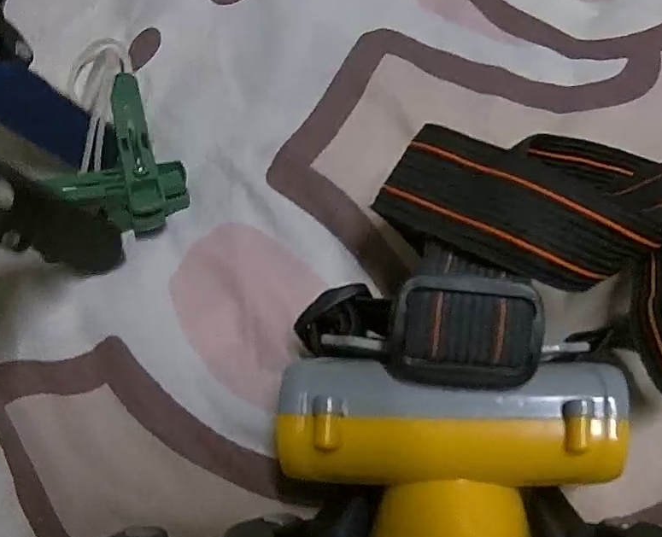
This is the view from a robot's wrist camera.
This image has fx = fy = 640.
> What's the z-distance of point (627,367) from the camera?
Approximately 157 millimetres.
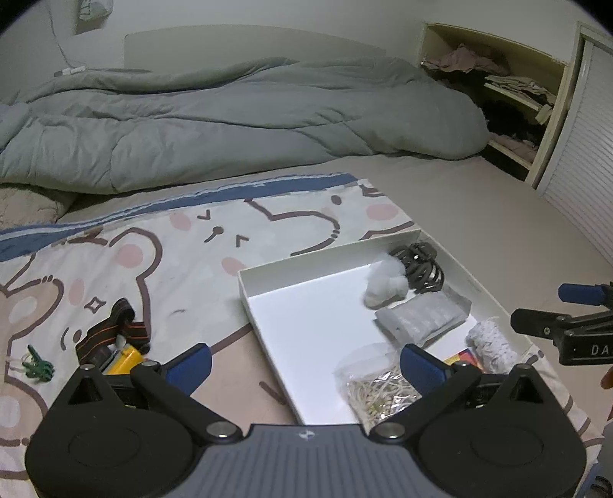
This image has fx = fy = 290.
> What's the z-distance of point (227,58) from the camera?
Approximately 816 millimetres.
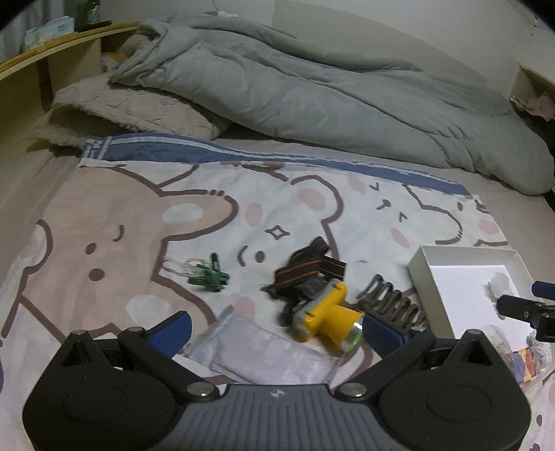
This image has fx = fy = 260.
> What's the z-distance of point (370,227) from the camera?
Approximately 427 millimetres.
